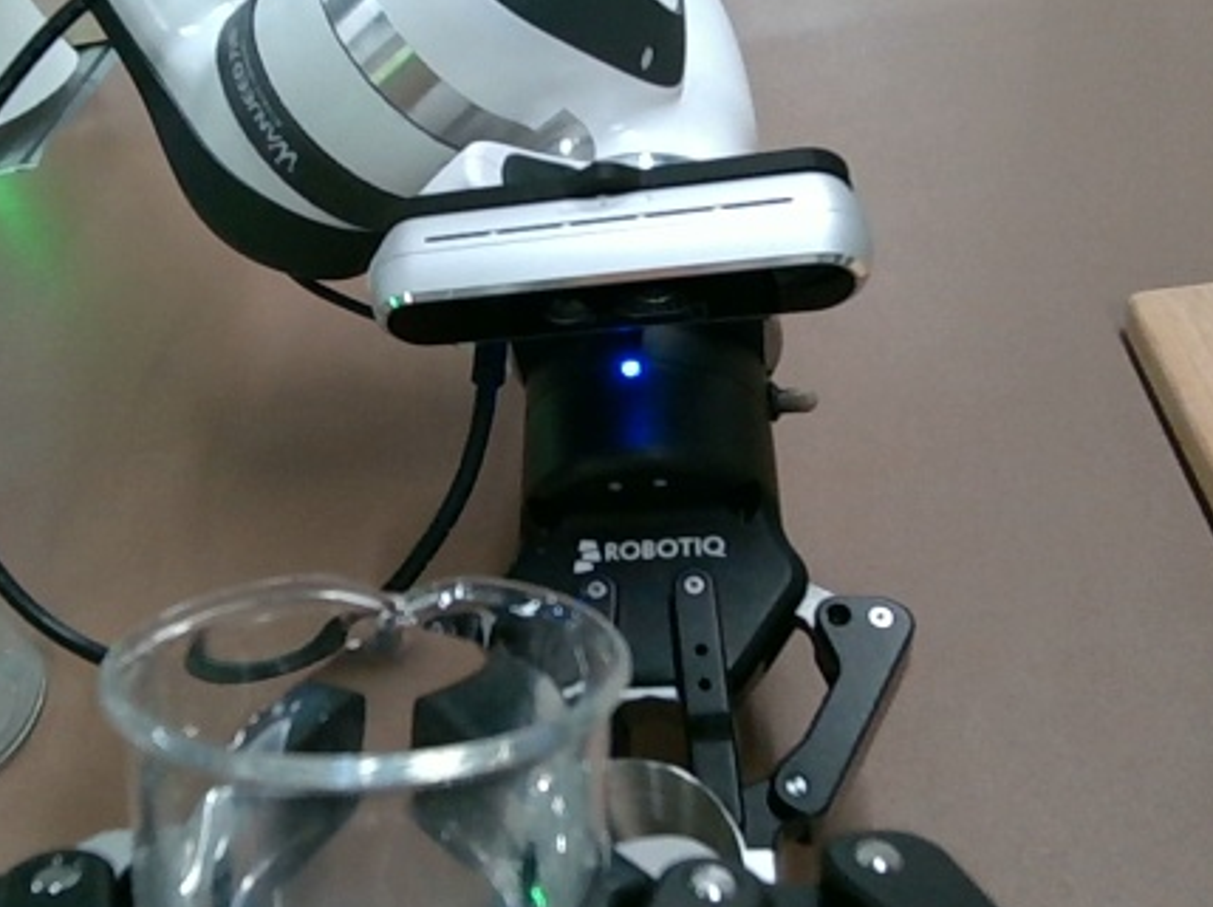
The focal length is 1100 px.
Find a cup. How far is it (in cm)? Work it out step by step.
Location: (374, 829)
Edge pixels: (134, 817), (603, 817)
Size in pixels = 603 − 134 = 469 px
Real size ≈ 4.5 cm
Distance = focal length × real size / size in pixels = 1100 × 4.5 / 469 = 10.6 cm
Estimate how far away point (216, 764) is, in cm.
9.7
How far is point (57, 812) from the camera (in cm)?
37.9
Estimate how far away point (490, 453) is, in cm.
45.3
